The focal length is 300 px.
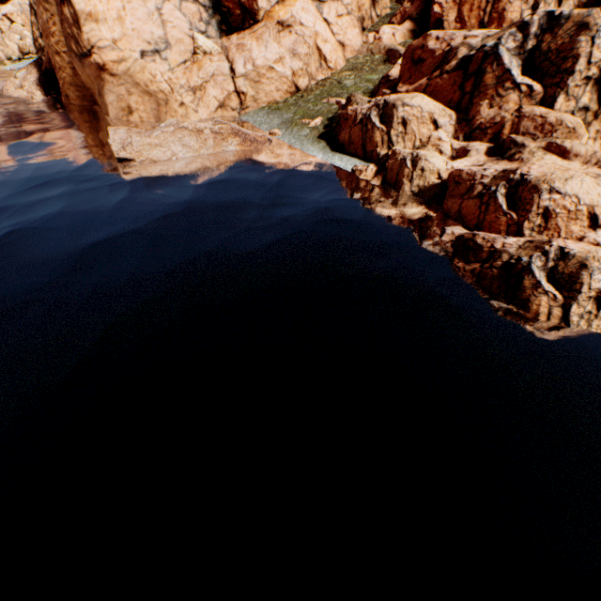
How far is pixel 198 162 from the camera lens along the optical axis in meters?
23.1

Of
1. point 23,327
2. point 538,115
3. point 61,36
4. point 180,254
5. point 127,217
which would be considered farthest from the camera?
point 61,36

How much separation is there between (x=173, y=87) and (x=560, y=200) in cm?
3698

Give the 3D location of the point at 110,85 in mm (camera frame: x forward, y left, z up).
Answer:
(31016, 19627, 22147)

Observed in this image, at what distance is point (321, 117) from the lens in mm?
29406

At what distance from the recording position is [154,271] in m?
12.9

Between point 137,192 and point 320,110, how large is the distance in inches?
838

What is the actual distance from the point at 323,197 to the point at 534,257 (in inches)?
461

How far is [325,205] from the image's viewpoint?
18312mm

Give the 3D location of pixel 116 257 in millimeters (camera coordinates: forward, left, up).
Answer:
(13555, 8281, 1927)

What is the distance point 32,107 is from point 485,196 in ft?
159

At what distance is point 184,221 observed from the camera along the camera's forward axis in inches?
640

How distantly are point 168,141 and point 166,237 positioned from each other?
12752mm

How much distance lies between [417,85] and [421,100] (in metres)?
3.41

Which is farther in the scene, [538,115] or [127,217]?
[538,115]

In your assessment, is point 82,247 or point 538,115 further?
point 538,115

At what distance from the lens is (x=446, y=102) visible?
70.8 feet

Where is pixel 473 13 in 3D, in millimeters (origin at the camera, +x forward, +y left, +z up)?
(36188, -20864, 34548)

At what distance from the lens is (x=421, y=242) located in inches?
607

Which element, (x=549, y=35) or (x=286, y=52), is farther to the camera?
(x=286, y=52)

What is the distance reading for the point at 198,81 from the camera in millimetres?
34500

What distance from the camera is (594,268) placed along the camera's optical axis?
36.0ft

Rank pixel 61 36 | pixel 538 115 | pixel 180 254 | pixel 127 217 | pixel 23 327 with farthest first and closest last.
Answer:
1. pixel 61 36
2. pixel 538 115
3. pixel 127 217
4. pixel 180 254
5. pixel 23 327
